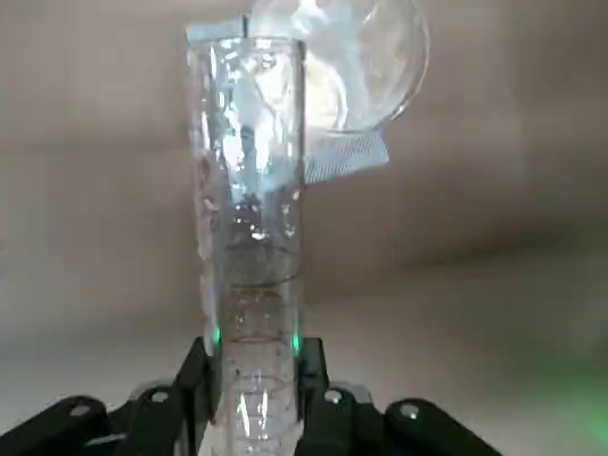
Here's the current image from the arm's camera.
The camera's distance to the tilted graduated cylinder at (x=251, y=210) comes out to 4.5 inches.
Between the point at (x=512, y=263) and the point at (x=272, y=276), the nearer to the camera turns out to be the point at (x=272, y=276).
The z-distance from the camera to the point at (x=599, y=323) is 21.4 inches.
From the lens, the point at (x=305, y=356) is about 5.2 inches away.
